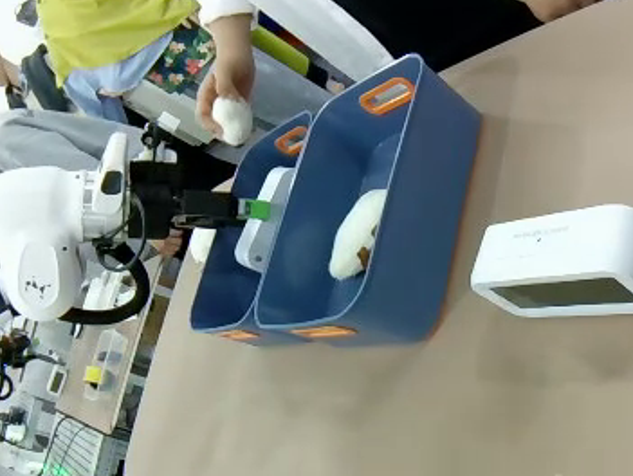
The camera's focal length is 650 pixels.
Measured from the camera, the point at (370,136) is 770 mm away.
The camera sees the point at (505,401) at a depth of 478 mm.
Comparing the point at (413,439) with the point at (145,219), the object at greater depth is the point at (145,219).
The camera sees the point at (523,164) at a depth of 572 mm.
